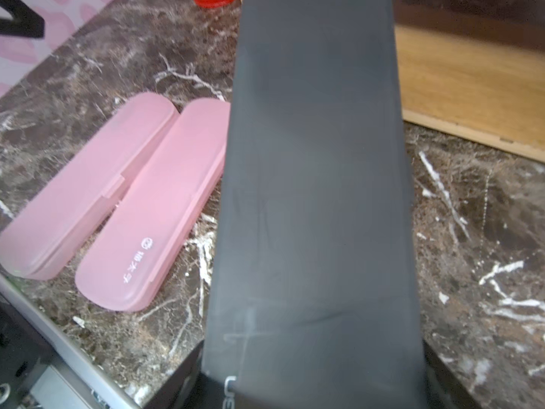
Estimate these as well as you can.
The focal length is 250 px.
Of the two, point 127,63 and point 469,150, the farther is point 127,63.
The range from the camera to point 265,405 is 73 millimetres.
Relative to the camera, point 85,363 sits at a depth of 230 millimetres.
Of point 92,128 and point 492,89, the one farther from the camera is point 92,128.
As the crow flies, point 469,150 to point 92,128 is 437 millimetres.
The estimated depth of point 162,166 from the camera is 276 millimetres.
